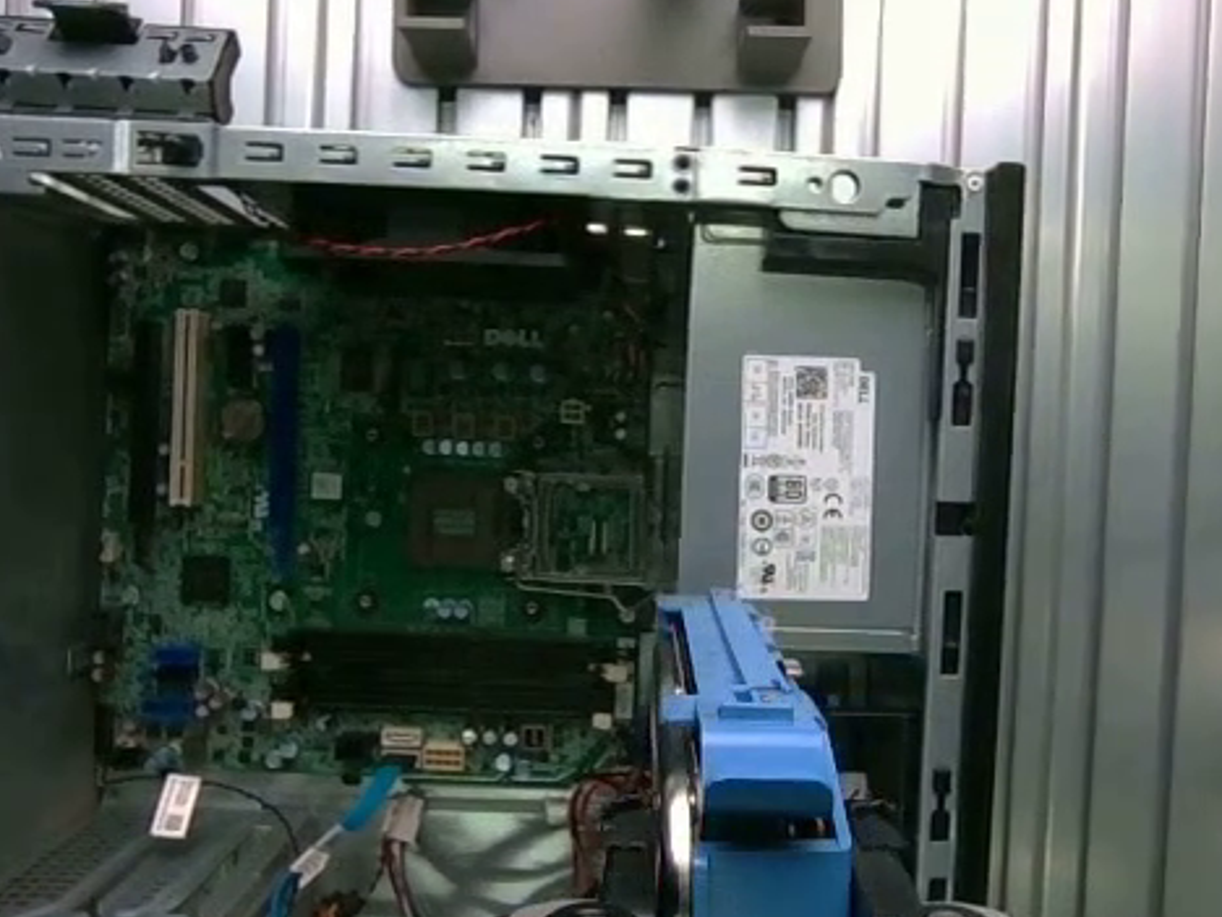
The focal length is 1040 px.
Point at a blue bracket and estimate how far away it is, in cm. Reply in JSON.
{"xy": [774, 852], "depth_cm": 13.4}
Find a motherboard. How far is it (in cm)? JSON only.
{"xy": [379, 482], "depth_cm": 46.6}
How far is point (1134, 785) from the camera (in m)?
0.501
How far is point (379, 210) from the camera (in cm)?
32.4
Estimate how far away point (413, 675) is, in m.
0.463
